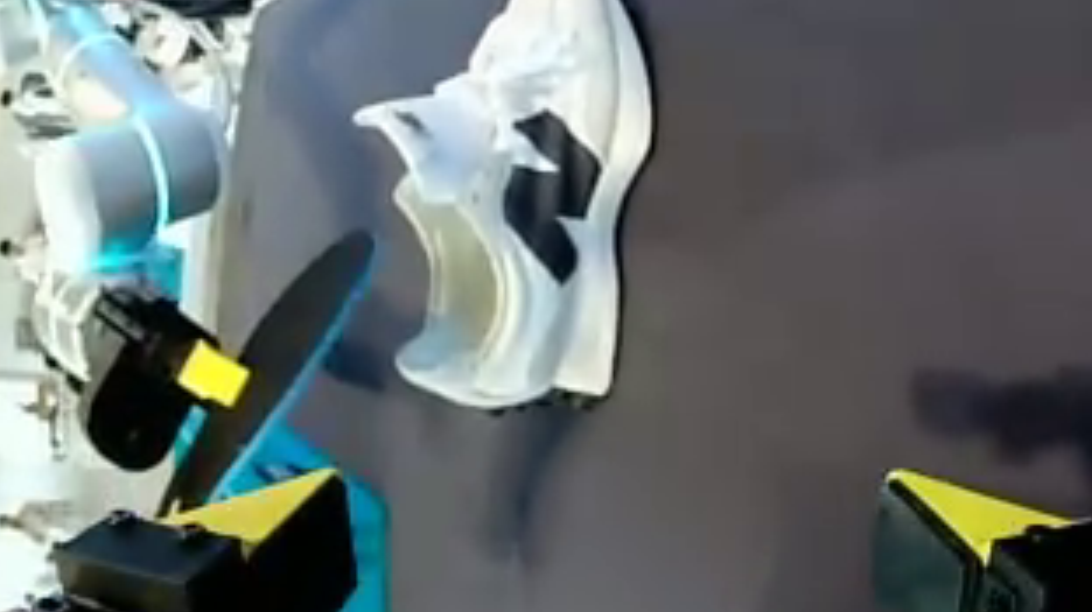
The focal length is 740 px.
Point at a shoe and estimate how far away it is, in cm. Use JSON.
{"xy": [526, 152], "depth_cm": 42.2}
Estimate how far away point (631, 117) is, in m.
0.44
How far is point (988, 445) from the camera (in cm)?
28.5
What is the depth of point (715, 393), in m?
0.40
